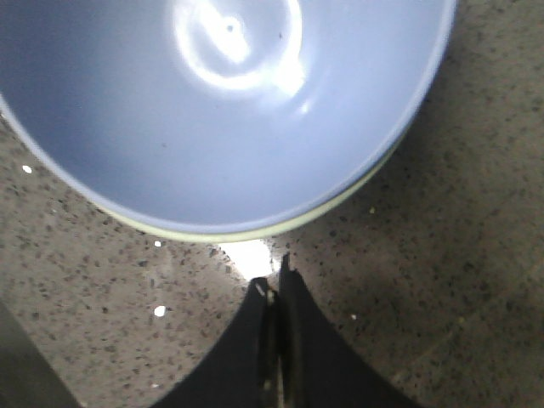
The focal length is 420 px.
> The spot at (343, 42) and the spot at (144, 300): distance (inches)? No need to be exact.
About 5 in
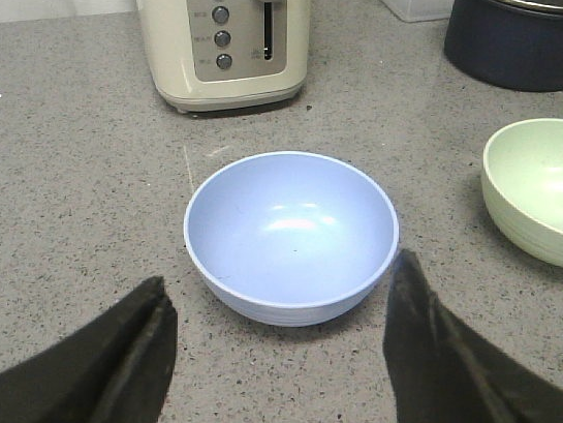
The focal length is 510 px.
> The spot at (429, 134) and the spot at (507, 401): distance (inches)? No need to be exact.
About 17 in
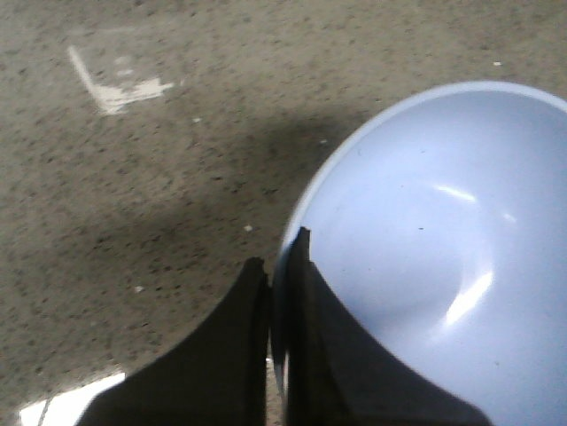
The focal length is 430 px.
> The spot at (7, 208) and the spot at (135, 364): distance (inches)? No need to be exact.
About 4 in
